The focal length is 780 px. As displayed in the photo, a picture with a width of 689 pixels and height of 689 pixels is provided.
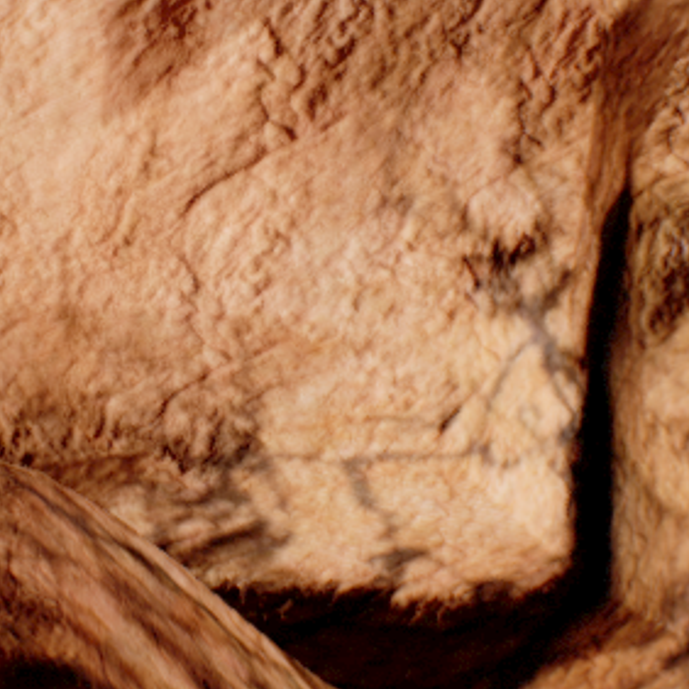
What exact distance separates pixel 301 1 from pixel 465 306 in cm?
129

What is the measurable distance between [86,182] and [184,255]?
0.43 m

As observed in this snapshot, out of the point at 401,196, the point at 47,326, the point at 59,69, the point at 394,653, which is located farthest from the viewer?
the point at 394,653

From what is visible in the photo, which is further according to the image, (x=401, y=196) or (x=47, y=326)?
(x=401, y=196)

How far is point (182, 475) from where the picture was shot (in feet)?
10.1

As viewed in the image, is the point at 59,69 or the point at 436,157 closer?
the point at 59,69

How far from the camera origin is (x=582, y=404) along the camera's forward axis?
3.53 metres

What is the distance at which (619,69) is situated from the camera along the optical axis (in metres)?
3.44

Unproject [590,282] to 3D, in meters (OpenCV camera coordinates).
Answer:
(0.98, -0.29, 3.55)

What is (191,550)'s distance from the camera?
339cm

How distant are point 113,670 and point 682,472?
9.26 ft

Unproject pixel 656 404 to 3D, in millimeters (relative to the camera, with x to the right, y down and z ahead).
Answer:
(1353, 226, 4035)

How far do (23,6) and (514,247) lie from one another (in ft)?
6.73

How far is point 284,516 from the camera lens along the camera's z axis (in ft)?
10.6

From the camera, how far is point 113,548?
3.01 meters

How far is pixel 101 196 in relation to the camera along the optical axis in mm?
2567

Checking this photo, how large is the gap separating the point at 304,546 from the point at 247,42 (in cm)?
198

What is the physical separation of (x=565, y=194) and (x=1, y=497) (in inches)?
96.1

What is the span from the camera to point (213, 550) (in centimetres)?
337

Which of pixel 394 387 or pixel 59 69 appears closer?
pixel 59 69

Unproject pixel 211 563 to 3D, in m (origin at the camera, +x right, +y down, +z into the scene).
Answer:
(-0.59, 0.90, 3.42)

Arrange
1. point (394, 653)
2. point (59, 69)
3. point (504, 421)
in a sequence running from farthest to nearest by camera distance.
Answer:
point (394, 653)
point (504, 421)
point (59, 69)

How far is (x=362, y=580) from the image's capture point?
3448 mm
